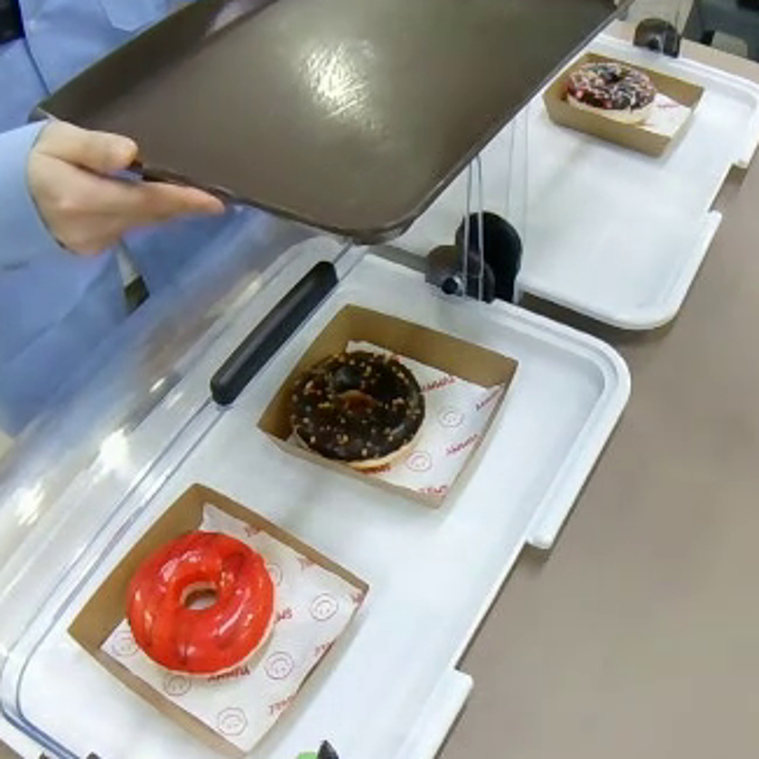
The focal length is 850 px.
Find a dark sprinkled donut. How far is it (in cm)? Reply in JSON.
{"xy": [606, 85], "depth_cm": 80.8}
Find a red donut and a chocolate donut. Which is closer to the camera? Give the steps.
Red donut: pixel (195, 638), depth ~ 46.5 cm
Chocolate donut: pixel (356, 407), depth ~ 57.1 cm
Comparison: 46.5 < 57.1
Closer: red donut
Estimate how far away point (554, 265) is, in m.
0.691
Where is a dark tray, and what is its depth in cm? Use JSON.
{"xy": [321, 92], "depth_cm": 48.8}
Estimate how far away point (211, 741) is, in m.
0.455
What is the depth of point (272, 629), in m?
0.503
